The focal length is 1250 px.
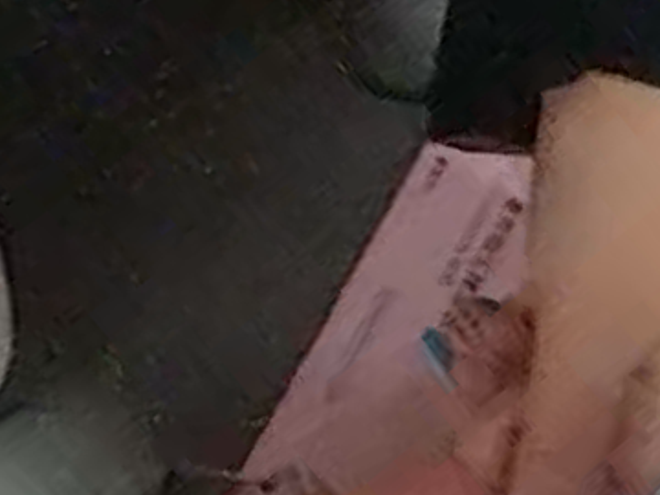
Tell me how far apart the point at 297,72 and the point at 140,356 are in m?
0.110

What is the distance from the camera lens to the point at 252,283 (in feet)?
1.467

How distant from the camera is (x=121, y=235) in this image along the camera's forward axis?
0.443 m

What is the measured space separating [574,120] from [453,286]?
183 mm

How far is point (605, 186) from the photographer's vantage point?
0.858 ft

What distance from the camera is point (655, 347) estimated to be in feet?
0.872

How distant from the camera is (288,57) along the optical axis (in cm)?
43.4

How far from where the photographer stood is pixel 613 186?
0.261 m

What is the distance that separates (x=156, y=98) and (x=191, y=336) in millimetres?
82

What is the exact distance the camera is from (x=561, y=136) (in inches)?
10.39

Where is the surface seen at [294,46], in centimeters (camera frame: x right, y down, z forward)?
(-1.1, -6.8, 43.3)

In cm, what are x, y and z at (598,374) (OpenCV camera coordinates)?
(5.9, 2.8, 27.1)

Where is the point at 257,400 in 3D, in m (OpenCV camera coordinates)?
(-0.023, 0.052, 0.441)

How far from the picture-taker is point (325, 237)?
44.9cm

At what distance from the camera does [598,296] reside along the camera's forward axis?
0.879 ft
